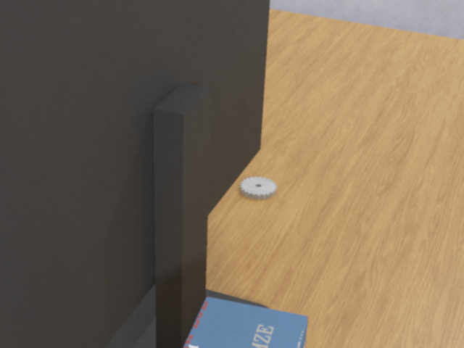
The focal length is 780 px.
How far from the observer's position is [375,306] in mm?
833

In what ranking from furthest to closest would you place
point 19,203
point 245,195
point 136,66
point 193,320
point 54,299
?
point 245,195 → point 193,320 → point 136,66 → point 54,299 → point 19,203

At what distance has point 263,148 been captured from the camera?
114.3cm

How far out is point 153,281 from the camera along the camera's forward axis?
666 millimetres

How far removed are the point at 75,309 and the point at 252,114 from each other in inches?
14.29

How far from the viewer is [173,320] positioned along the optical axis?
67.9 cm

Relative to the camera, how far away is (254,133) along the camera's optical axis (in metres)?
0.86

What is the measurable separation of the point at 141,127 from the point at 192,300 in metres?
0.19

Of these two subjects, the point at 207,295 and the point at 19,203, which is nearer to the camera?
the point at 19,203

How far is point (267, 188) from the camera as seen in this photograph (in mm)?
1026

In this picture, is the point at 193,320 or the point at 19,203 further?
the point at 193,320

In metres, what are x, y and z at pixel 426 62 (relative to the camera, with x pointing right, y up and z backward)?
(0.371, 0.212, -1.477)

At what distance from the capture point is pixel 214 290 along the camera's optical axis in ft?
2.78

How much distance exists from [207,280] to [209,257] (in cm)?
4.5

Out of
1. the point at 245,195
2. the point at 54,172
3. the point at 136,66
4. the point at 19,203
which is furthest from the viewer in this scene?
the point at 245,195

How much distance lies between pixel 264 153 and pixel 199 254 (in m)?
0.46

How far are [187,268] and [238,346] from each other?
17.2 cm

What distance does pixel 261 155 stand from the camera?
1123 millimetres

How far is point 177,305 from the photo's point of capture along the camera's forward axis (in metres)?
0.67

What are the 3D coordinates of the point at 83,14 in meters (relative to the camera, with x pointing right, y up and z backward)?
(-0.089, 0.096, -0.466)

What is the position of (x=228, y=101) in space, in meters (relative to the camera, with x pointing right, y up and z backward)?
(-0.004, 0.071, -0.751)

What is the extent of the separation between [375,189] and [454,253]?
161 mm
